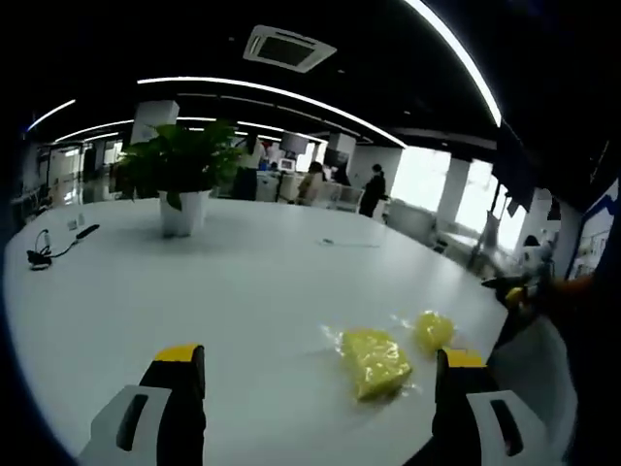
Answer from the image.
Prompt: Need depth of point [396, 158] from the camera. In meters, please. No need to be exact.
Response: about 5.28 meters

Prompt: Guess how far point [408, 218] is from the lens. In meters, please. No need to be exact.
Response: about 1.70 meters

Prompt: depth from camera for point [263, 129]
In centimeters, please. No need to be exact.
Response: about 570 centimeters

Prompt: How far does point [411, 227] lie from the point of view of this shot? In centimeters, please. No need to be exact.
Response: about 169 centimeters

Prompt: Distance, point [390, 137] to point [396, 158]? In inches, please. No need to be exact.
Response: about 32 inches

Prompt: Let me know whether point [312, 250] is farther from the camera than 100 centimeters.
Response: no

